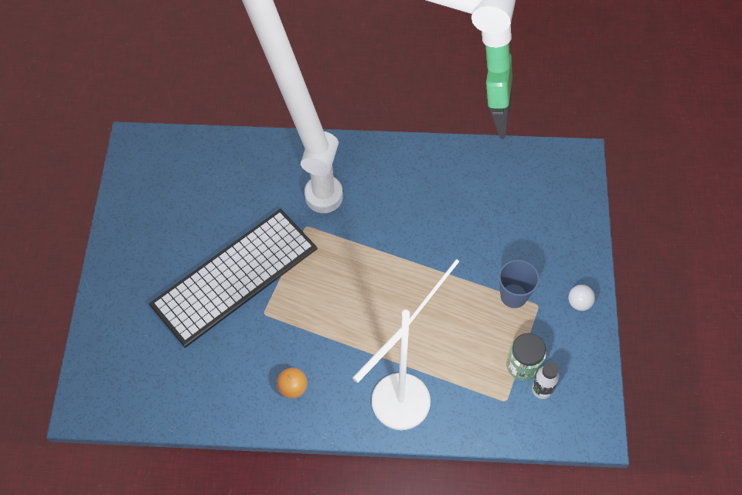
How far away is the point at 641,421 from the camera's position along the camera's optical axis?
2.59 metres

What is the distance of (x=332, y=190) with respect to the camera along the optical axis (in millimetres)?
2155

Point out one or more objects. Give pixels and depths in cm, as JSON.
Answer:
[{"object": "keyboard", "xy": [233, 278], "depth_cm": 209.1}, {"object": "jar", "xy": [525, 356], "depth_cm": 191.4}]

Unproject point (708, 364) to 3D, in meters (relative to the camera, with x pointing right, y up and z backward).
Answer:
(0.928, -0.322, -2.668)

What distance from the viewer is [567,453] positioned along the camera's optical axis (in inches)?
75.60

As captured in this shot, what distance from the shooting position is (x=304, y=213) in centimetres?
218.5

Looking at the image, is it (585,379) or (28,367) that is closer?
(585,379)

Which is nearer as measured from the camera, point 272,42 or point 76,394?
point 272,42

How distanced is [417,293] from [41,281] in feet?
4.19

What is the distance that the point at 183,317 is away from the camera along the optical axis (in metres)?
2.05

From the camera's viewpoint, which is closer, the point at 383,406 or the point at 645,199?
the point at 383,406

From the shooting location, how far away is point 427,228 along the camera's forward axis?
2.16 meters

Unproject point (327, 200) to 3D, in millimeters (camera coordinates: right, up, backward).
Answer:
(-97, 104, -2160)

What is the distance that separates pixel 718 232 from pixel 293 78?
62.93 inches

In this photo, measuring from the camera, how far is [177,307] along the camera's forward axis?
6.756 feet

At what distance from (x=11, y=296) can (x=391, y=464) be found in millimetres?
1191

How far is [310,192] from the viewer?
217.1 cm

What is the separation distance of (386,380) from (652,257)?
117.9cm
